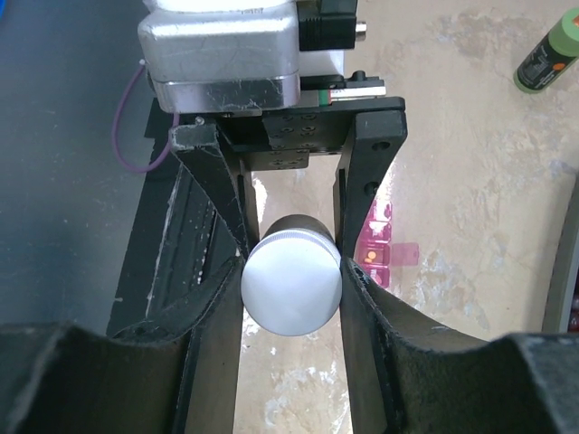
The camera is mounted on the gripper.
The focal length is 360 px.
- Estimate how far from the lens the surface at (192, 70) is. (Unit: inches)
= 3.7
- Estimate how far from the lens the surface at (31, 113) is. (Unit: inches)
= 21.4
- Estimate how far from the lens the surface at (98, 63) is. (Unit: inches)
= 21.9
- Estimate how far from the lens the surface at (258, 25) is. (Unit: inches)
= 3.4
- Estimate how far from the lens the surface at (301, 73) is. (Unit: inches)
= 5.6
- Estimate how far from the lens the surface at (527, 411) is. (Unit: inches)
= 1.2
